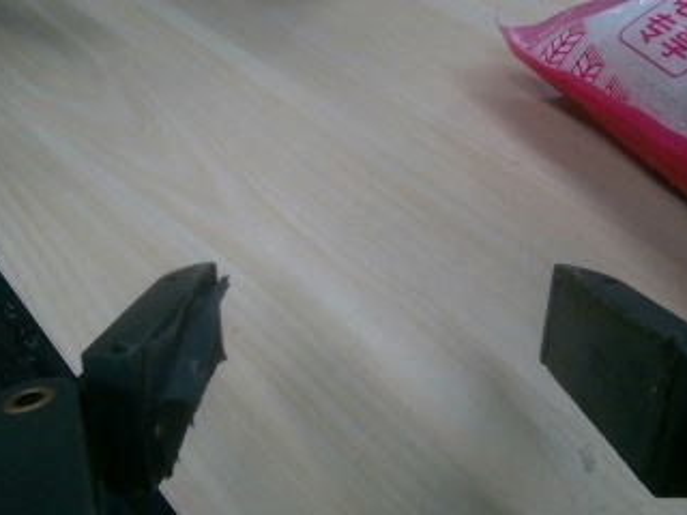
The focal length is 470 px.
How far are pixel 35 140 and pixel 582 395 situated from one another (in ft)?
0.64

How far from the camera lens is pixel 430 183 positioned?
6.05 inches

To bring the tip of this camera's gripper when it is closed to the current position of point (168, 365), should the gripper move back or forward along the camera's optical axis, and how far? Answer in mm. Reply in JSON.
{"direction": "back", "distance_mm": 42}

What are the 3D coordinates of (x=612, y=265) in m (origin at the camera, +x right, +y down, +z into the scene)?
(0.078, 0.002, 0.136)

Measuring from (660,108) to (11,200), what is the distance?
206 millimetres

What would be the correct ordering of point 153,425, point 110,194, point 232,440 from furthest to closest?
point 110,194, point 232,440, point 153,425

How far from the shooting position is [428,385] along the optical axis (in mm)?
121

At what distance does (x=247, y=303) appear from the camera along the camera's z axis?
135 millimetres

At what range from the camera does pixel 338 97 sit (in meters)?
0.18

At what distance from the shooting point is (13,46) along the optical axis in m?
0.20

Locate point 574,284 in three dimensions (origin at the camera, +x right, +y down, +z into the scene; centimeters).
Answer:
(3.9, 0.5, 8.0)

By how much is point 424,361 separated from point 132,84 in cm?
15.7

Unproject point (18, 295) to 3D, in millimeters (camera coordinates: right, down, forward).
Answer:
(-100, 12, 141)

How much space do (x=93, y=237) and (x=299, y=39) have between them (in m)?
0.11

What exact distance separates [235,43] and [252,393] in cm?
14.7

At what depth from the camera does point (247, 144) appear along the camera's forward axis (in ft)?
0.55

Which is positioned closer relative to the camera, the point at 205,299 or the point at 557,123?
the point at 205,299

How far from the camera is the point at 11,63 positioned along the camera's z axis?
197 millimetres

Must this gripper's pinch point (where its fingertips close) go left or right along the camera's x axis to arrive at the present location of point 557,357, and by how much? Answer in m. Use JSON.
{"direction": "right", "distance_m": 0.032}

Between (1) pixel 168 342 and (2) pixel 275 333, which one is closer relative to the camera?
(1) pixel 168 342

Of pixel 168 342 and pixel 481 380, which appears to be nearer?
pixel 168 342

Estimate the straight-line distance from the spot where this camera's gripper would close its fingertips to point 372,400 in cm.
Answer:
3.1

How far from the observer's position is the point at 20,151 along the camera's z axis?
17.1 cm

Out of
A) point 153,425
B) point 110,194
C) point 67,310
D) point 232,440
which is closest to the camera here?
point 153,425

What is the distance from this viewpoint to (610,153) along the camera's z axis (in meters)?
0.16

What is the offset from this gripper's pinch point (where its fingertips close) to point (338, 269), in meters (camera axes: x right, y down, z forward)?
(-0.009, -0.003, 0.027)

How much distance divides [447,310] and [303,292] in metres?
0.04
